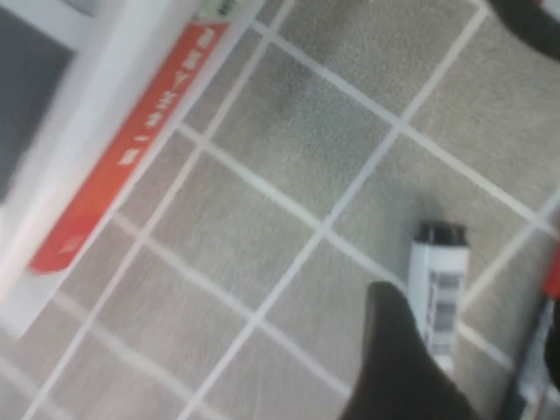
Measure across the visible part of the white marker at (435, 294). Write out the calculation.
Physical size ≈ 1.5 cm
Opposite edges: (407, 291), (458, 298)
Size in pixels = √((458 − 407)² + (298 − 291)²) = 51 px
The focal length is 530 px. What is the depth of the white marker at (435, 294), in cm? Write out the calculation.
Distance = focal length × physical size ÷ size in pixels = 530 × 1.5 ÷ 51 = 15.6 cm
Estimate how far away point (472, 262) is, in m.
0.162
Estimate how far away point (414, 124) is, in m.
0.159
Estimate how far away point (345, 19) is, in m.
0.160
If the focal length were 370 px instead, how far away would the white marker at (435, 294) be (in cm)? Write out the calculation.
Distance = focal length × physical size ÷ size in pixels = 370 × 1.5 ÷ 51 = 10.9 cm
